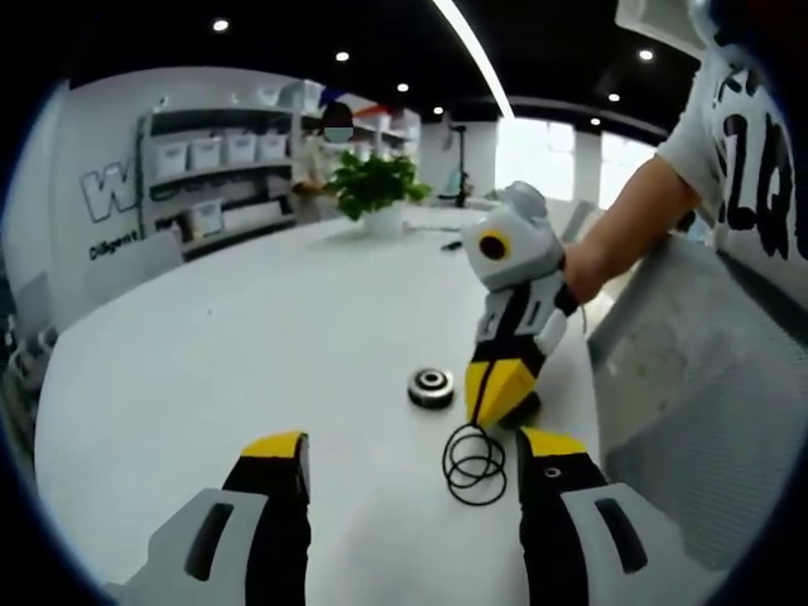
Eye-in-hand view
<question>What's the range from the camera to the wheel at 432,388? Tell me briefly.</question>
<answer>Around 23.0 cm.</answer>
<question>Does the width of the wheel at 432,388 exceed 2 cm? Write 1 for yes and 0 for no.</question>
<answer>1</answer>
